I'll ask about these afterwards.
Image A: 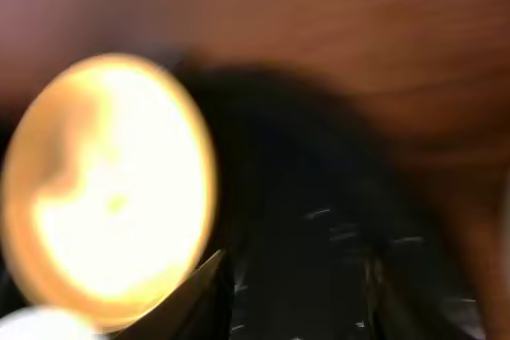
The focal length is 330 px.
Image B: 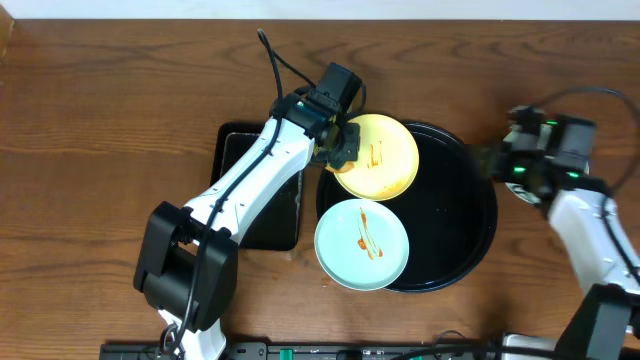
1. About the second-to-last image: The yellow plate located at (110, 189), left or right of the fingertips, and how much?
0.144 m to the left
